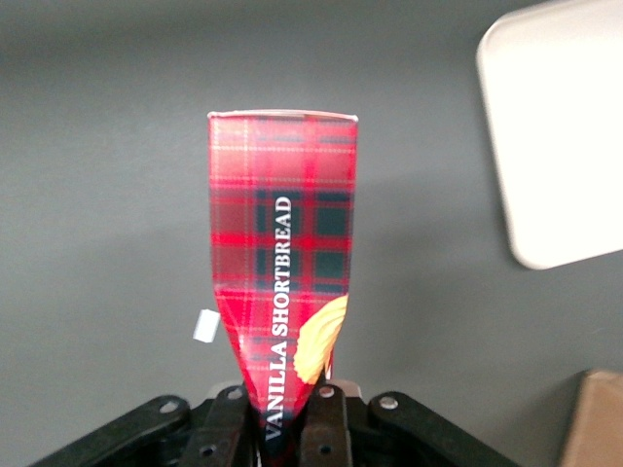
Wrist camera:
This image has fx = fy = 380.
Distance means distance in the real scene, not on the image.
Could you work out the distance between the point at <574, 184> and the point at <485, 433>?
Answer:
30.7 centimeters
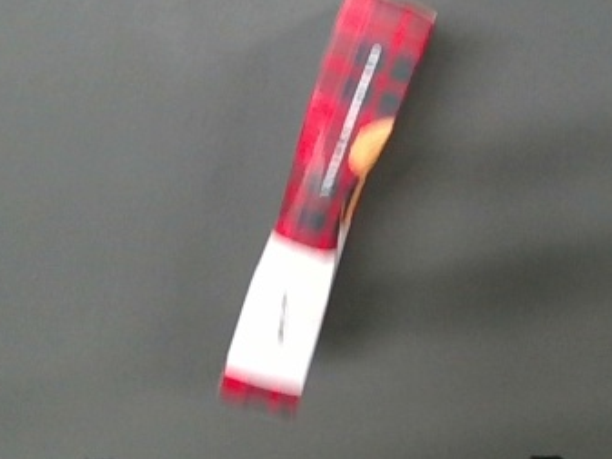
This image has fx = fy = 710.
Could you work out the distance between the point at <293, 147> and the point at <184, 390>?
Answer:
17.9 centimeters
